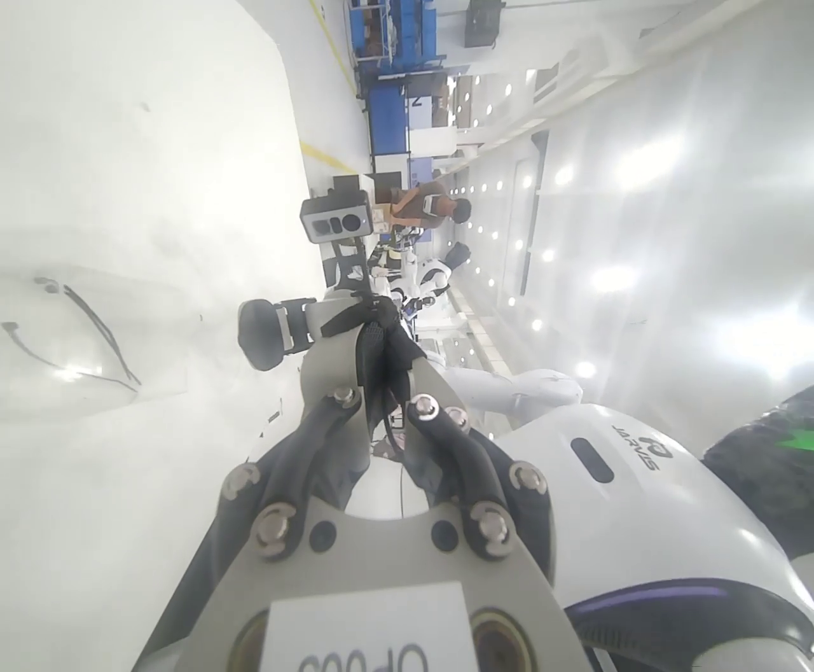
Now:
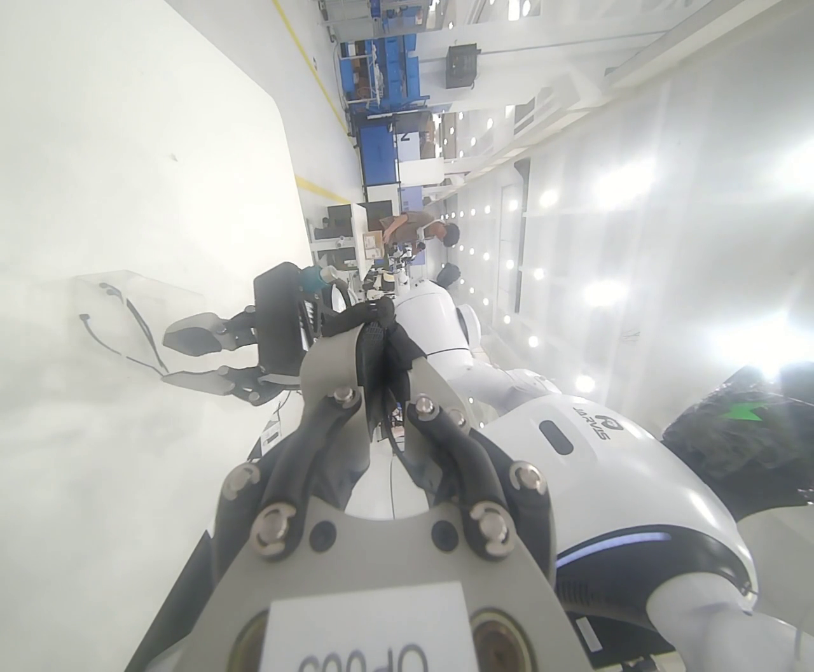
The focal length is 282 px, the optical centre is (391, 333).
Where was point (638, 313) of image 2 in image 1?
[647, 302]
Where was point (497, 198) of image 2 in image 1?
[511, 174]
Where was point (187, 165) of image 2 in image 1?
[161, 116]
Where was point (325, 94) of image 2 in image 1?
[331, 48]
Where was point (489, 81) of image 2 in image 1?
[512, 41]
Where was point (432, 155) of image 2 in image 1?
[445, 123]
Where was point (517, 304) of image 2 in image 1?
[523, 286]
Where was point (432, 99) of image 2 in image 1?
[448, 59]
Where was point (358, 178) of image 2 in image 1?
[366, 146]
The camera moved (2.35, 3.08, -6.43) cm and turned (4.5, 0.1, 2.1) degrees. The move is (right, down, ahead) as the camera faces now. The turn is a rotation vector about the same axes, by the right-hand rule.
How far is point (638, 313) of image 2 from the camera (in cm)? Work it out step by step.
Same point in image 1: (647, 302)
Lens distortion: small
With the camera's turn undone = (647, 302) rotated by (-4.5, -0.1, -2.1) degrees = (643, 315)
Parallax in x = 643 - 638 = 5 px, too small to triangulate
Estimated depth ≈ 361.2 cm
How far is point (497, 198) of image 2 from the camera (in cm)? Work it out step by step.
Same point in image 1: (511, 174)
Lens distortion: small
With the camera's turn undone = (511, 174) rotated by (-4.5, -0.1, -2.1) degrees = (500, 198)
Parallax in x = 500 - 497 = 3 px, too small to triangulate
Estimated depth ≈ 605.3 cm
